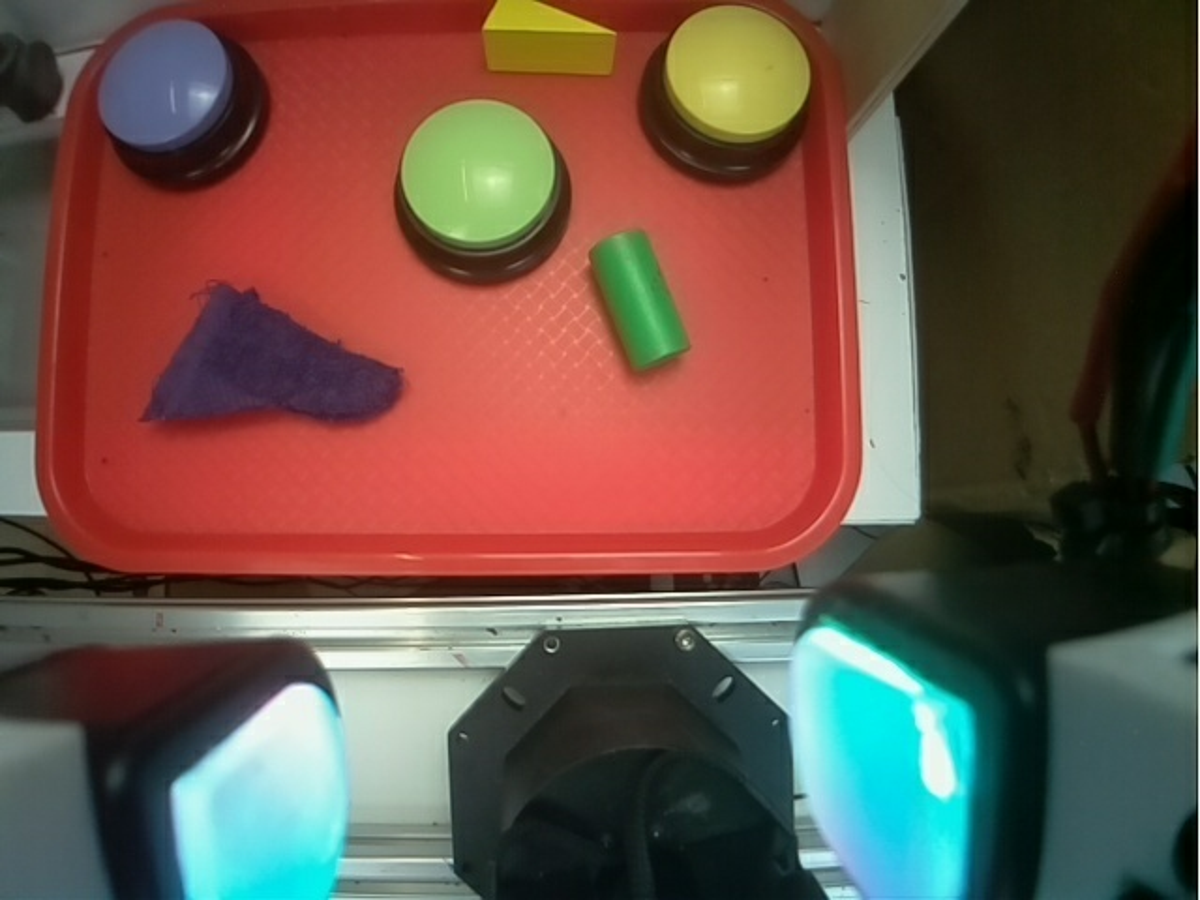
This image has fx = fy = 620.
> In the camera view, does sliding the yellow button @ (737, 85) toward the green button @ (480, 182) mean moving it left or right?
left
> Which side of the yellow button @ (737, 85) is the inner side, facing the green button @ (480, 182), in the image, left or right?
left
